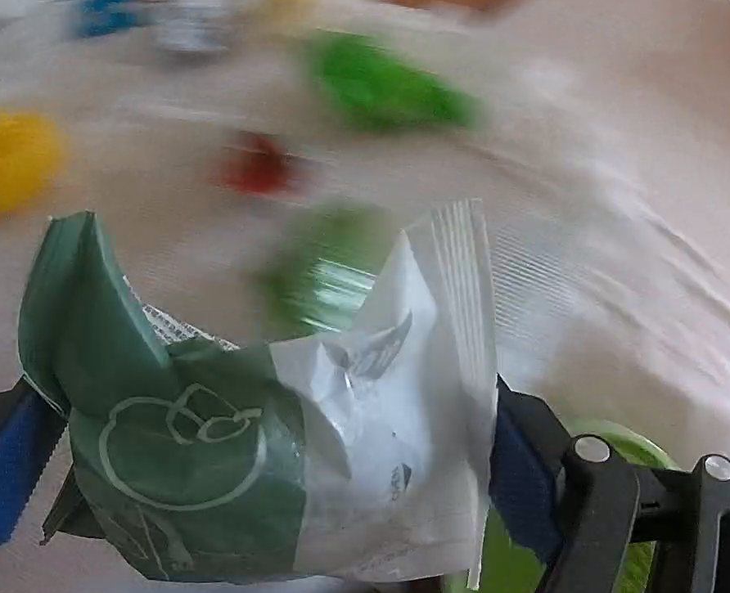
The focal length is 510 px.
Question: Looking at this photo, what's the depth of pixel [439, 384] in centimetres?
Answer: 9.9 cm

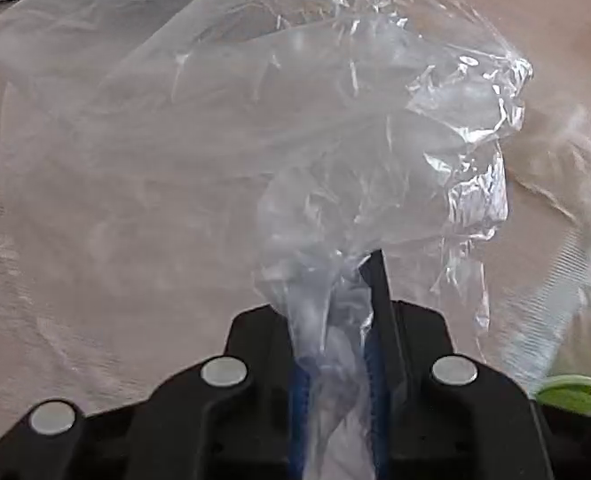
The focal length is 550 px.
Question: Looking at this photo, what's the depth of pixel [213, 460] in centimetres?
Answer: 6.8 cm

